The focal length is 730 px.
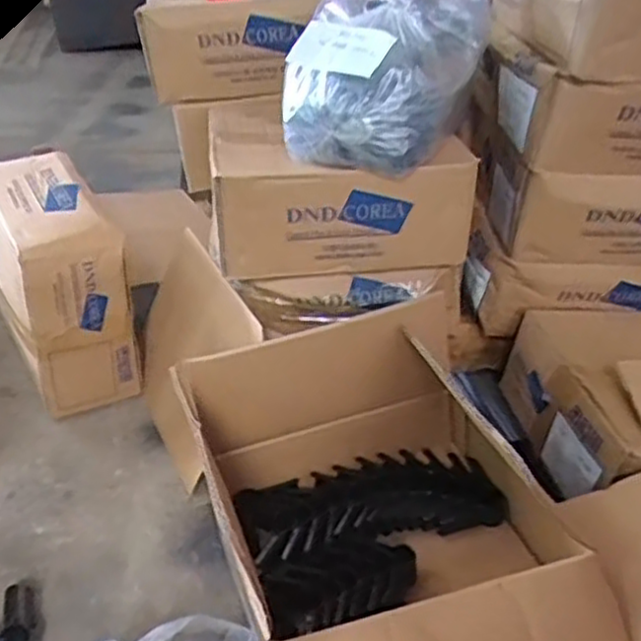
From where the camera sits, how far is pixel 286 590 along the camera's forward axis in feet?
2.525

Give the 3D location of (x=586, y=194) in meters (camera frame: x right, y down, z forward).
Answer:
(0.345, -0.163, 0.961)

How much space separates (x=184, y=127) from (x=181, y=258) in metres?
0.212

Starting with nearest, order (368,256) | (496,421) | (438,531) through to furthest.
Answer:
1. (438,531)
2. (368,256)
3. (496,421)

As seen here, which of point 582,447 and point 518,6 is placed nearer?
point 582,447

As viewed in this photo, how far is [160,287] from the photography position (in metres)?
1.190

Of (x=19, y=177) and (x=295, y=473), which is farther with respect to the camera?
(x=19, y=177)

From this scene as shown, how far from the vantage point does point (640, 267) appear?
1.020m

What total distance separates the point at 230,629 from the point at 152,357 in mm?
506

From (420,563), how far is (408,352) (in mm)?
239

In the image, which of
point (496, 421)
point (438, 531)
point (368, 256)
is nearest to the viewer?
point (438, 531)

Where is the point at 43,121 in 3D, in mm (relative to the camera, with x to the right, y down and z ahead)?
(-802, -576, 2127)

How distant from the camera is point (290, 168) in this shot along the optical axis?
2.919 feet

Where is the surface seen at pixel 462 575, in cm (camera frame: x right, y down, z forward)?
(15.6, 27.9, 80.2)

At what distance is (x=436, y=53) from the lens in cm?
88.7

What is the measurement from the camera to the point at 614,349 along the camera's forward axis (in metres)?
1.060

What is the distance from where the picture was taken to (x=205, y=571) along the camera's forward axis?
0.884 metres

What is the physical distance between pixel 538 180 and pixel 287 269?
0.342 metres

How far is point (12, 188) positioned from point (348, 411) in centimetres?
61.1

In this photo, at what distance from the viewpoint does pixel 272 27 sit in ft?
3.569

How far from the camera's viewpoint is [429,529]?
84.5 cm

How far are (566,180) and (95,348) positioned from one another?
2.241 feet

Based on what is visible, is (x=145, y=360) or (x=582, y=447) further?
(x=145, y=360)
